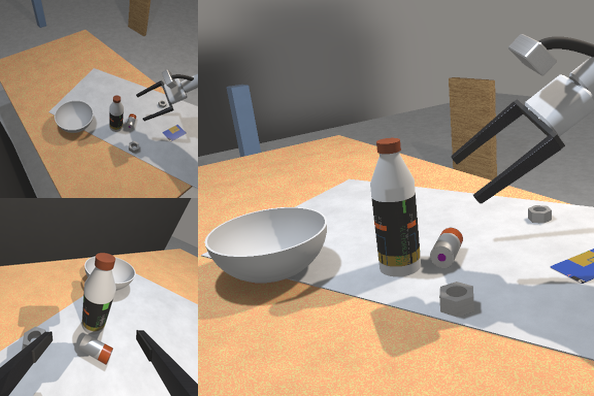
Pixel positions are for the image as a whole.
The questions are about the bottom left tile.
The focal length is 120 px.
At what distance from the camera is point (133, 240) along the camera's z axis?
74.9 cm

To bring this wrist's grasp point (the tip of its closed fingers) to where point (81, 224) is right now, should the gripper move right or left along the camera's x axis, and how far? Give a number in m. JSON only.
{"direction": "left", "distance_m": 0.074}

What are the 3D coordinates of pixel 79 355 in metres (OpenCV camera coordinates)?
(-0.040, 0.118, 0.242)

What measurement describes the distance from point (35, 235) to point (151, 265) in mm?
534

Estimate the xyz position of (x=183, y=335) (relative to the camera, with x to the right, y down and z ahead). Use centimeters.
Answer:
(21.9, 10.2, 30.9)

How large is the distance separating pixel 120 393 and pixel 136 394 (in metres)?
0.028

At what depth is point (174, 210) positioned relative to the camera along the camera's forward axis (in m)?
0.734

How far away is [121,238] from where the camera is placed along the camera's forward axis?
702 mm

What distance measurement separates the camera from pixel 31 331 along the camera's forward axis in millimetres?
242

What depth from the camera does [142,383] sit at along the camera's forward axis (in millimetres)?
221

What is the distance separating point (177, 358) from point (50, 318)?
0.306 m

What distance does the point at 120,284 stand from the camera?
0.336 meters

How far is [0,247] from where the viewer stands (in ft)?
1.561

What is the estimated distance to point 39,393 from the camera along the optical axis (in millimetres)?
192

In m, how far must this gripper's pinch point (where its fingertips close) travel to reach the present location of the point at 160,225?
0.892

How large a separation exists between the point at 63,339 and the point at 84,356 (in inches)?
2.32

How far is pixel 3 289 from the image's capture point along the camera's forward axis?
0.343 m

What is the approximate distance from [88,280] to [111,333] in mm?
152

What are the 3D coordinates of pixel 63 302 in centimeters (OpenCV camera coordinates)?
(-10.2, 1.4, 34.0)

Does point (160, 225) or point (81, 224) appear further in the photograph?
point (160, 225)

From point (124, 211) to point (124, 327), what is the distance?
58.7cm
